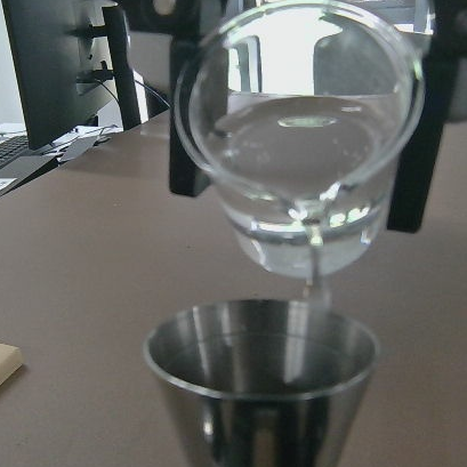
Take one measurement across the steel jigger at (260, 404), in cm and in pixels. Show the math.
Real size ≈ 4.2 cm
Edge pixels: (168, 404), (360, 404)
Size in pixels = 360 - 168 = 192 px
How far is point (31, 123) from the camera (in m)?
0.876
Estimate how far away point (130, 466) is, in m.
0.336
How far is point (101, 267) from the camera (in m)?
0.572
